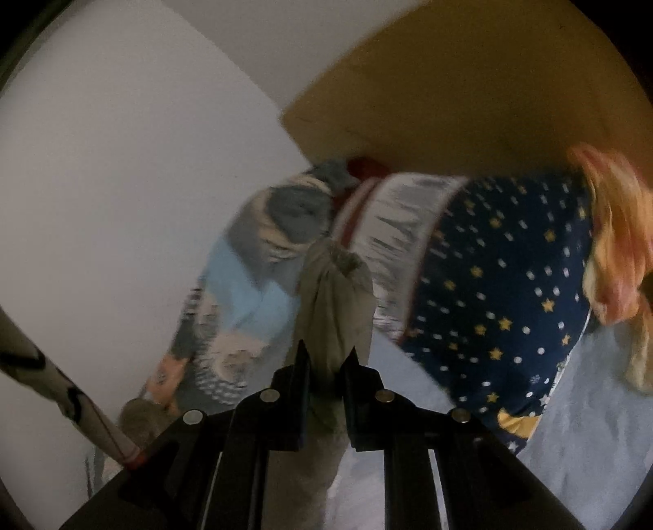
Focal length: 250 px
Input: How far from the camera would you say the spot at pixel (327, 96) is? [cm] Answer in JSON.
Output: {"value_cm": 56.1}
Input: In this picture, how far from the camera is the spot at pixel (186, 327)? [cm] Answer in JSON.
Output: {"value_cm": 58.2}
Input: whats closer to the camera the spot at pixel (192, 325) or the spot at pixel (232, 248)
Answer in JSON.
Output: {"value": "spot at pixel (232, 248)"}
Input: How far away from the viewer does the spot at pixel (241, 394) sit? [cm] Answer in JSON.
Output: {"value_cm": 49.5}
Input: I need to know which of the spot at pixel (127, 300) and the spot at pixel (418, 102) is farther from the camera. Answer in JSON.
Output: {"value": "spot at pixel (127, 300)"}
Input: Report the point-to-point distance between the spot at pixel (241, 394) and the spot at pixel (327, 96). [cm] Answer in JSON.
Output: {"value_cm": 79.8}
Input: What distance is there between the spot at pixel (418, 102) and the spot at pixel (192, 325)? [cm] Answer in JSON.
Output: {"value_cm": 71.9}
